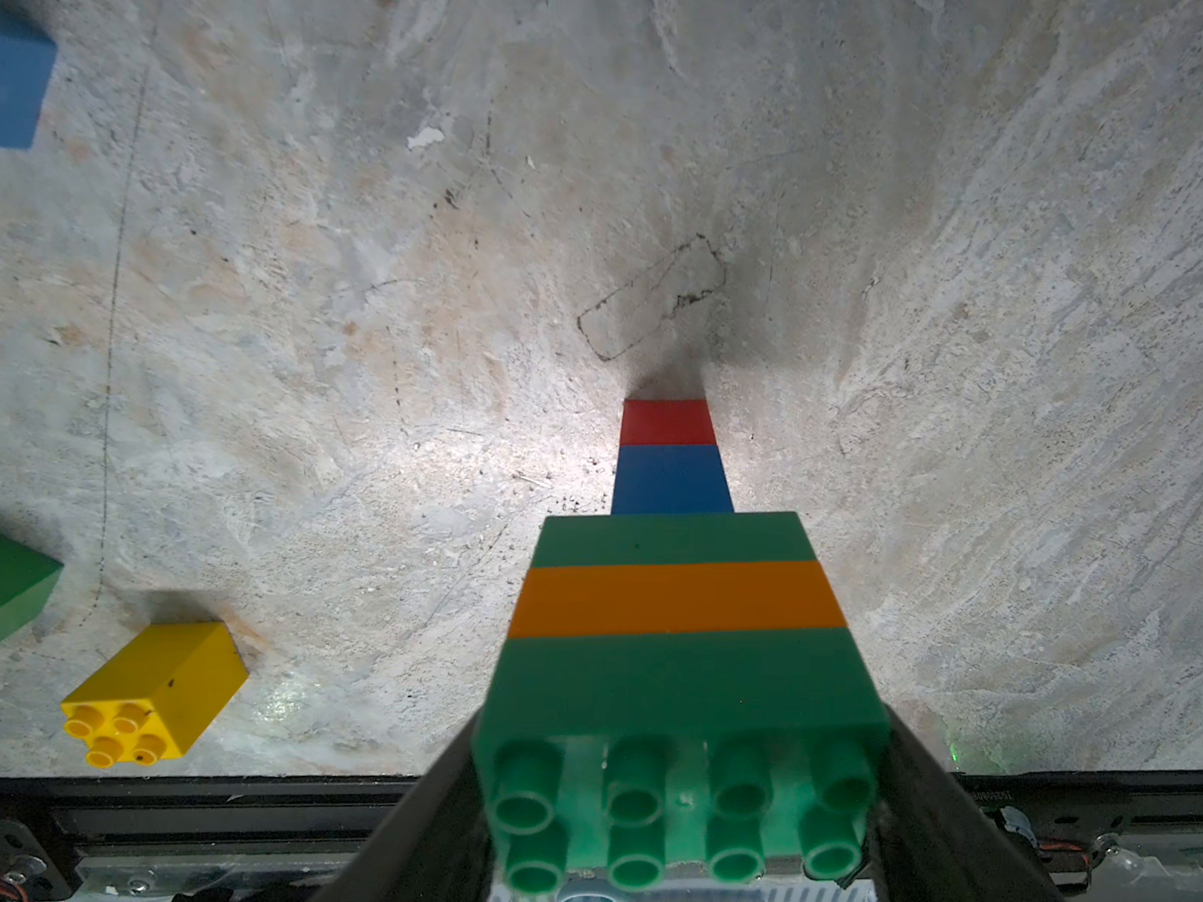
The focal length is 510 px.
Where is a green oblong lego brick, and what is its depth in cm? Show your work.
Position in the image: (628, 540)
Opposite edges: (538, 542), (806, 536)
Span in the image = √((806 - 538)² + (542 - 536)²) = 268 px
Real span ≈ 6.1 cm
Depth = focal length × real span / span in the image = 510 × 6.1 / 268 = 11.6 cm
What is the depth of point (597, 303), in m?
0.18
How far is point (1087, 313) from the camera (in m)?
0.19
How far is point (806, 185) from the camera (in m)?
0.17
